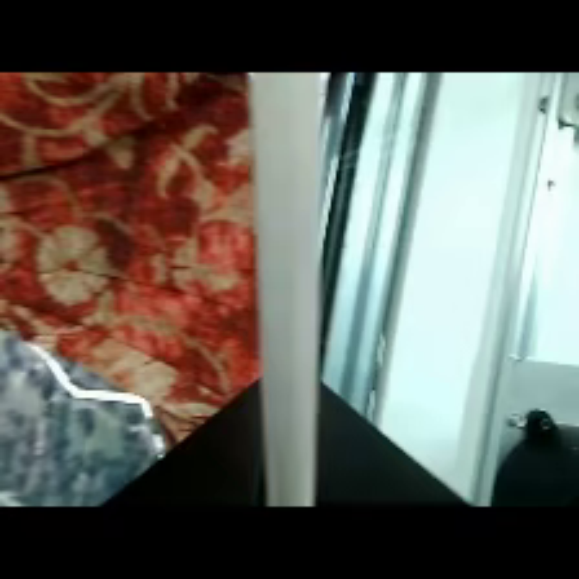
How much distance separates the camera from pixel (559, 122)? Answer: approx. 40.4 centimetres
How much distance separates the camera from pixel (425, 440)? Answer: approx. 39.7 centimetres
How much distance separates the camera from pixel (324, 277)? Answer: approx. 38.9 centimetres
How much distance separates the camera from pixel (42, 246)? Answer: approx. 32.0 centimetres
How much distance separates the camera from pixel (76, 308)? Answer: approx. 33.1 centimetres
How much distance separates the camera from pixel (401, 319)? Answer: approx. 39.5 centimetres
